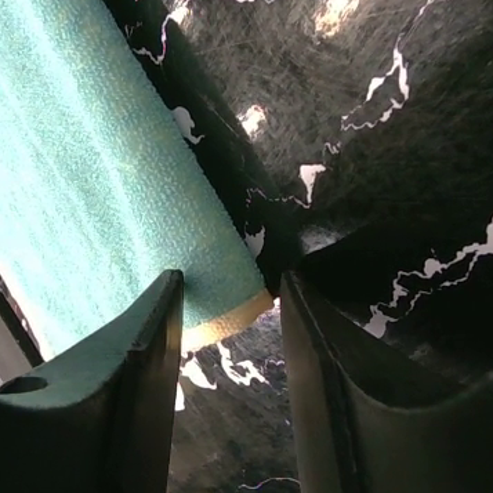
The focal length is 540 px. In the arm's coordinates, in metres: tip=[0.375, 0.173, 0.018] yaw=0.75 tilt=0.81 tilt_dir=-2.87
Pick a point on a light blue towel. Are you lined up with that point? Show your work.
Light blue towel: at (64, 160)
Spot straight below the gripper: (231, 282)
Offset right in the picture ≈ -0.087 m
Offset up in the picture ≈ 0.009 m
Picture right, in the arm's axes = (cos(yaw), sin(yaw)) = (cos(0.75), sin(0.75)) = (0.732, 0.682)
Picture up, in the arm's axes = (-sin(yaw), cos(yaw)) = (-0.682, 0.732)
Move = offset right × picture right + offset up × picture up = -0.087 × (0.732, 0.682) + 0.009 × (-0.682, 0.732) = (-0.070, -0.053) m
Target = tip + move = (0.375, 0.173) + (-0.070, -0.053) = (0.305, 0.120) m
Distance to move = √((-0.070)² + (-0.053)²) = 0.088 m
Lined up (within 0.02 m)? 0.088 ≥ 0.02, so no
